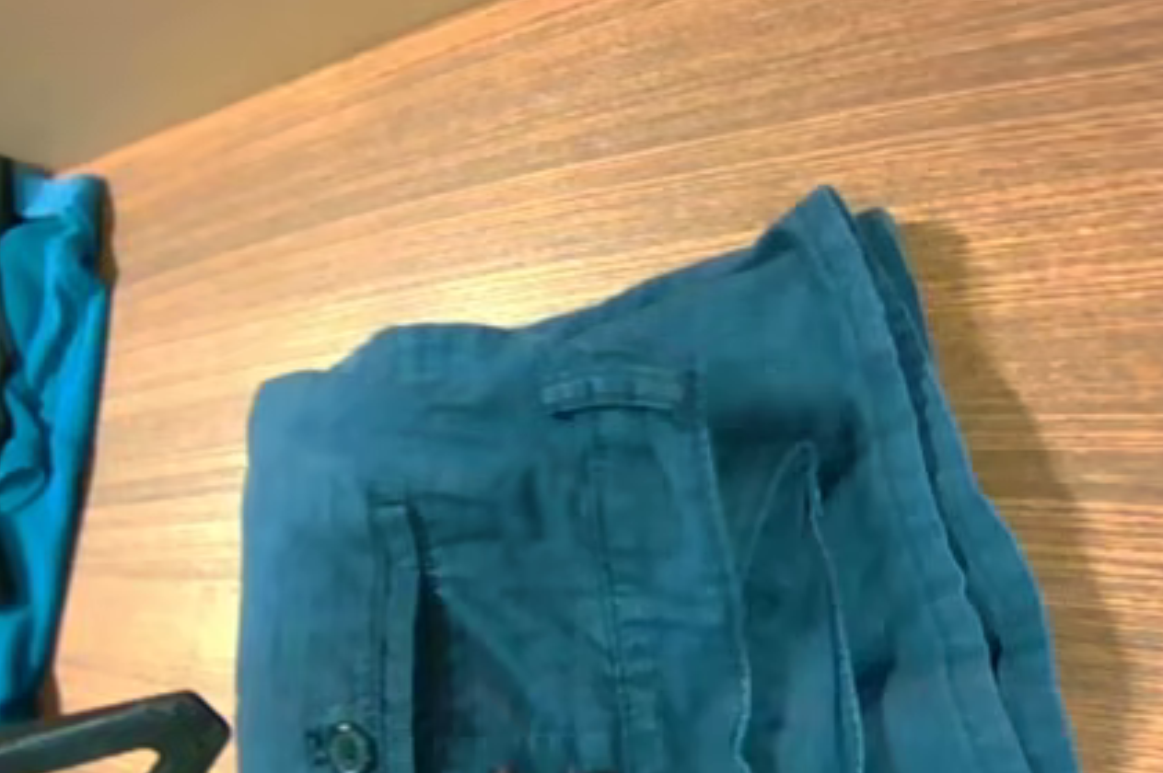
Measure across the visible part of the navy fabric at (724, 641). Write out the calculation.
True size ≈ 22.7 cm
Endpoints: (242, 756), (1027, 569)
Size in pixels = √((1027 - 242)² + (756 - 569)²) = 807 px
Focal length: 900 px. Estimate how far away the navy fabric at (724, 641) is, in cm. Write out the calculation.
Distance from the camera = focal length · true size / size in pixels = 900 · 22.7 / 807 = 25.3 cm
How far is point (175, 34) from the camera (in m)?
0.458
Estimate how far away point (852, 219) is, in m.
0.256
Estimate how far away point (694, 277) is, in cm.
27.8
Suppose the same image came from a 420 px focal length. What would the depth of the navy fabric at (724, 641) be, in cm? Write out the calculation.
Distance from the camera = focal length · true size / size in pixels = 420 · 22.7 / 807 = 11.8 cm
